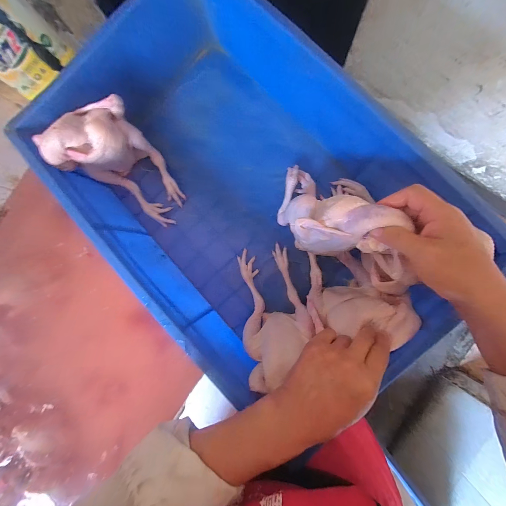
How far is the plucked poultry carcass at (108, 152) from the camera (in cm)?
41.6
